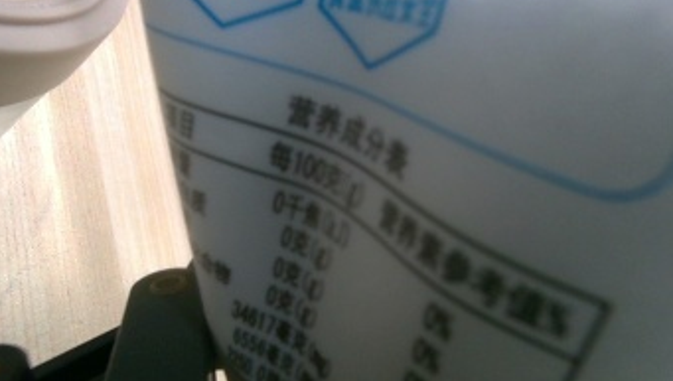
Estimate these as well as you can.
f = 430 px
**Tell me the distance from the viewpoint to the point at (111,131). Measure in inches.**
The depth of the point at (111,131) is 7 in.

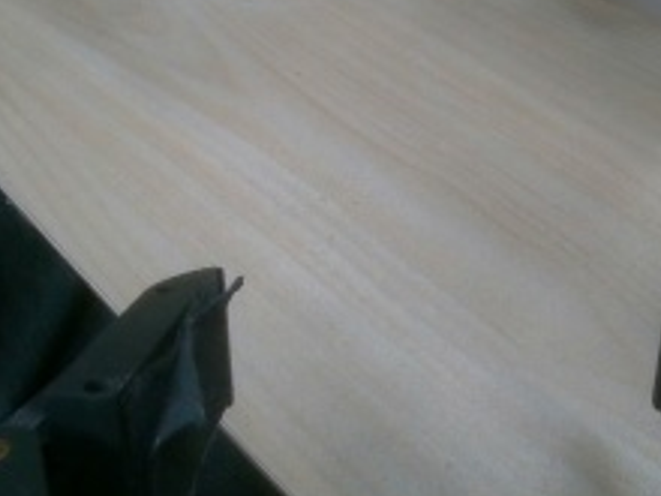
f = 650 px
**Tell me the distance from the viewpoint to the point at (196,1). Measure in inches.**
The depth of the point at (196,1) is 8 in.

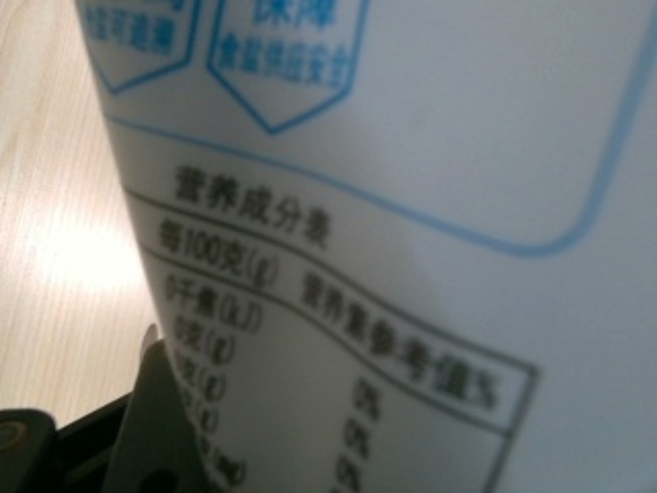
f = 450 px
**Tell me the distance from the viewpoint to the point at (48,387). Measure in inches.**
The depth of the point at (48,387) is 9 in.

